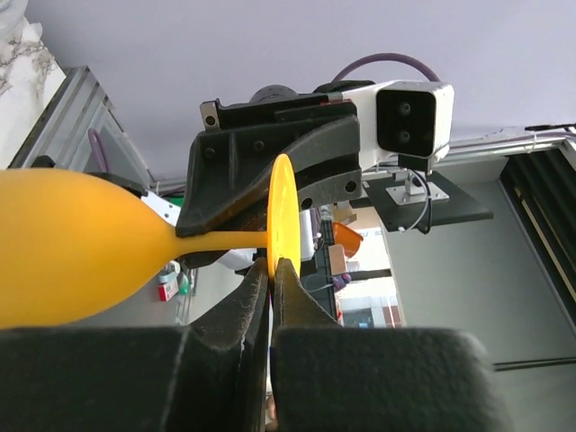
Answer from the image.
What's the distance from my viewpoint to the spot at pixel (528, 184), in metres? No need to be exact. Answer in a sentence.
Answer:
I'd say 2.9 m.
Depth of the spot at pixel (262, 190) from the viewer, in metres? No need to be exact. Tell me briefly.
Answer:
Close to 0.2 m.
The spot at pixel (356, 297) and the spot at pixel (528, 184): distance, in metres? No need to be exact. Tell me briefly.
Answer:
Looks like 1.7 m.
